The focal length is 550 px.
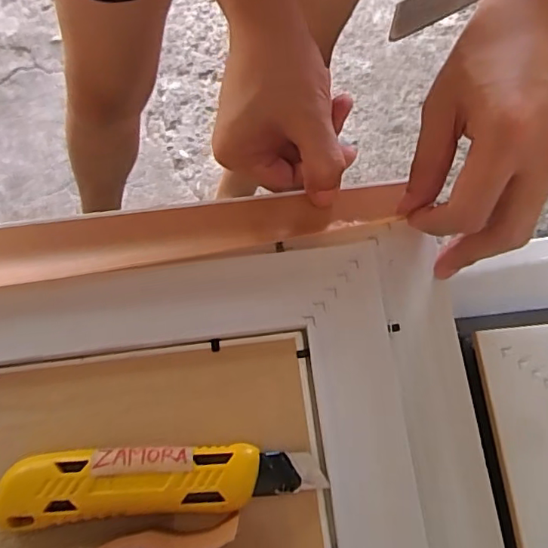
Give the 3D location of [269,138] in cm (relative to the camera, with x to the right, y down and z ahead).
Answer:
(-0.3, -7.7, 31.1)

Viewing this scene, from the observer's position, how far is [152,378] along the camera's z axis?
11.97 inches

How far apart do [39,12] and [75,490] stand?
1.36 m

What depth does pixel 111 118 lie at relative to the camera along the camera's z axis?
700mm

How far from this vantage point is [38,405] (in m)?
0.29

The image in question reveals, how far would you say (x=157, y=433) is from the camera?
291mm

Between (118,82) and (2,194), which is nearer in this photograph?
(118,82)

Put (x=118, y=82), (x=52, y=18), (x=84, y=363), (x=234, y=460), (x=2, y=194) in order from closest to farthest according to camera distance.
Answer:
(x=234, y=460) → (x=84, y=363) → (x=118, y=82) → (x=2, y=194) → (x=52, y=18)

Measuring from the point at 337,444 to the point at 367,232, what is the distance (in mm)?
122

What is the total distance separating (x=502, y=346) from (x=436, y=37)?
1159mm

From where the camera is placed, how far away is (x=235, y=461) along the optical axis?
0.896 ft

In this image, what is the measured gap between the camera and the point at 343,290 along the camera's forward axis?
0.30m

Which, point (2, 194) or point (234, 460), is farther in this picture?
point (2, 194)

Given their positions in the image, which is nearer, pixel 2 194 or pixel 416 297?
pixel 416 297

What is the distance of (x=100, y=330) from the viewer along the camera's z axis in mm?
309

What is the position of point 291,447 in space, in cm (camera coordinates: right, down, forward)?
(0.9, 9.1, 28.8)

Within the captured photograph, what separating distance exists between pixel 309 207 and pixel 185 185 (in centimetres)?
87.4

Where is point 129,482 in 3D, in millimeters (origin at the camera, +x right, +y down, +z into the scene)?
(-70, 101, 265)

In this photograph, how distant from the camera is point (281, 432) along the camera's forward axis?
0.952 ft

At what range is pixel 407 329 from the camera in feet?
1.01

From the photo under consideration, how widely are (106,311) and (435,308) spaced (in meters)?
0.19

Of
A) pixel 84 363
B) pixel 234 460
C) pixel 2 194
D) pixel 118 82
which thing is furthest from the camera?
pixel 2 194

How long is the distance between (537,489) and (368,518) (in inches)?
3.35
